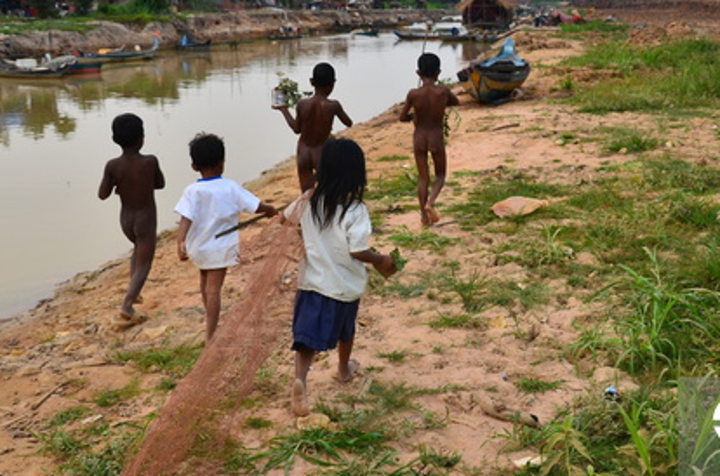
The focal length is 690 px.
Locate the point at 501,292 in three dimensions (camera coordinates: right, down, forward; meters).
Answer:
(0.95, 0.36, 4.62)

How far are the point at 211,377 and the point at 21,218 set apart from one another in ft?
28.2

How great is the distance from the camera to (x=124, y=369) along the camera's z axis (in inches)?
177

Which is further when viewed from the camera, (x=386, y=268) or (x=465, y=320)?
(x=465, y=320)

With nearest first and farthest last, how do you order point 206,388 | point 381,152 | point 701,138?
point 206,388
point 701,138
point 381,152

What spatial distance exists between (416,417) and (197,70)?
31953 mm

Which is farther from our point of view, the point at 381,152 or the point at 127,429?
the point at 381,152

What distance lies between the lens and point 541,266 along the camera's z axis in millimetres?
4963

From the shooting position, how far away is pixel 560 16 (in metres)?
44.2

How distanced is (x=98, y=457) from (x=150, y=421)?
0.27m

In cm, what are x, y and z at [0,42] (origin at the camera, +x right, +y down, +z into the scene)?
(-1614, -886, 3156)

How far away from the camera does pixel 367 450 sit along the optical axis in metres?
3.18

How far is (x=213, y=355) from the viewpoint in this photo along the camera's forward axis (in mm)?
3179

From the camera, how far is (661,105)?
1093 cm

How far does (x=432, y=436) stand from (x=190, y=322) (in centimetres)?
252

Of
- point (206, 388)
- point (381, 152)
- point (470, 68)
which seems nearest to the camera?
point (206, 388)

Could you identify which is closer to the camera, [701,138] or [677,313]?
[677,313]

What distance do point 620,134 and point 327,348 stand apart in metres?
6.84

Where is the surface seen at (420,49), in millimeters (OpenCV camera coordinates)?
(4178, -13136, 47005)

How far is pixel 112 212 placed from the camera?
1074 cm

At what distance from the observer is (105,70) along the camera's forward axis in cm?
3218

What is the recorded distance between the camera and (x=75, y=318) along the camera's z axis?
6.13 meters

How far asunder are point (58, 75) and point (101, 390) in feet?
86.4
